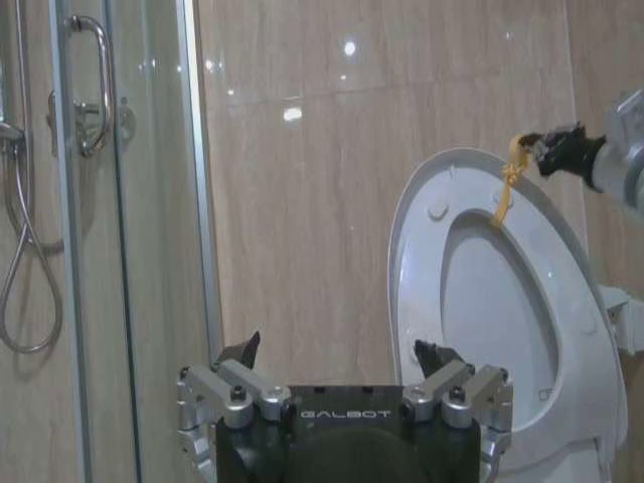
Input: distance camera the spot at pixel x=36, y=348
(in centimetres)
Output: 86.7 centimetres.
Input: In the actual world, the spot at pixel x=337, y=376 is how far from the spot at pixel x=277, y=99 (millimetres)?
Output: About 600 millimetres, straight-line.
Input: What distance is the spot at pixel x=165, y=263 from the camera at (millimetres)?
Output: I'd say 661 millimetres.
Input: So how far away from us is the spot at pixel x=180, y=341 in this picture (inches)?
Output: Close to 28.4 inches.
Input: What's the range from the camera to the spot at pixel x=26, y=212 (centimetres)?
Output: 86.0 centimetres.
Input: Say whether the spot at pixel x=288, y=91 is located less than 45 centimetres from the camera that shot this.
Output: Nope.
